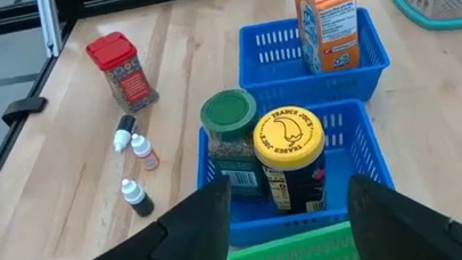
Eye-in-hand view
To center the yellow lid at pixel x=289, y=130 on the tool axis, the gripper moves 1.4 centimeters right and 3.6 centimeters down.
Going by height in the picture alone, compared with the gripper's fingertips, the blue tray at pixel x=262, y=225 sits lower.
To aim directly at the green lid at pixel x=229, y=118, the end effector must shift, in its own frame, down.
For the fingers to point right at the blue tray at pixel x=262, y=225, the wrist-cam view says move down.
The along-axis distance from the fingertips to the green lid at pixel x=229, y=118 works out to 16.8 centimeters.
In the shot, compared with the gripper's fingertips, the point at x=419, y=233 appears lower.
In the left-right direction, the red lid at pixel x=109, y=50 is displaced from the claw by 17.6 centimeters left.
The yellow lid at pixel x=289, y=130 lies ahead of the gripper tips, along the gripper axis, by 14.5 centimeters.
